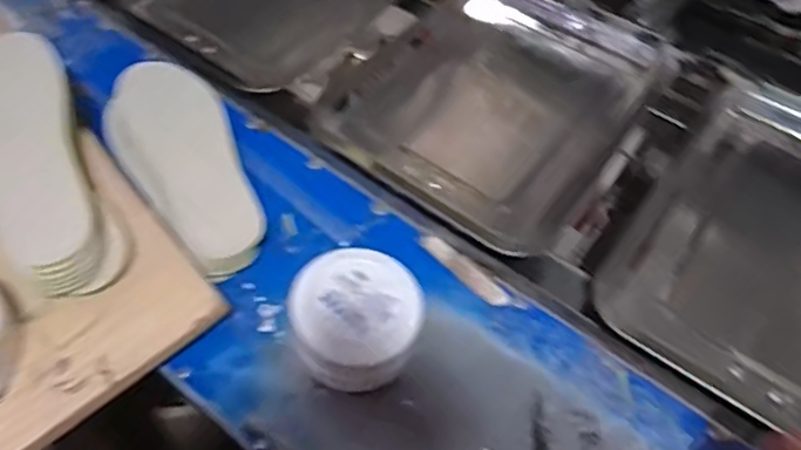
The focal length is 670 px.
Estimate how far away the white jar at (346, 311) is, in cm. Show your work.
Endpoints: (354, 247), (354, 392)
Real span ≈ 11.9 cm
Apparent span = 392 - 247 = 145 px
Distance from the camera = focal length · real span / apparent span = 670 · 11.9 / 145 = 55.0 cm
